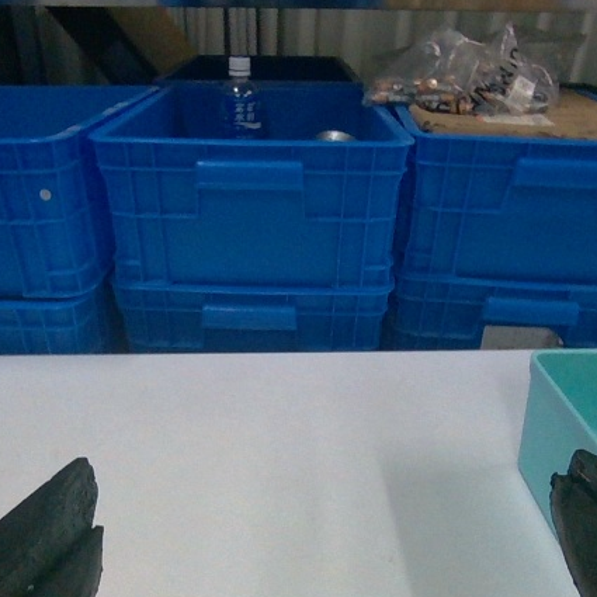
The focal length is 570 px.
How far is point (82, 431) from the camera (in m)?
0.494
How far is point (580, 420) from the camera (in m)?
0.346
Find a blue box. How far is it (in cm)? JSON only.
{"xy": [504, 208], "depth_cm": 60.6}
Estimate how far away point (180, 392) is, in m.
0.541
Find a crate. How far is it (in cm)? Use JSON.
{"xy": [292, 208], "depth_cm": 57.3}
